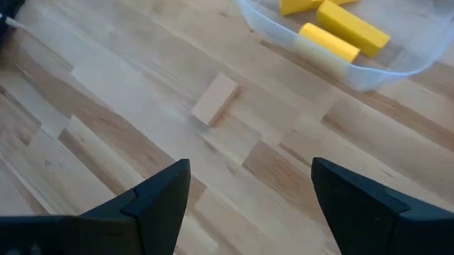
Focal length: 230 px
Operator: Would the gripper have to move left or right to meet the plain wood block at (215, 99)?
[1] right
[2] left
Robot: [2] left
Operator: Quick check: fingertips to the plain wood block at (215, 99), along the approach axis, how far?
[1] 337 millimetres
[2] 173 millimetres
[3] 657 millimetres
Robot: [2] 173 millimetres
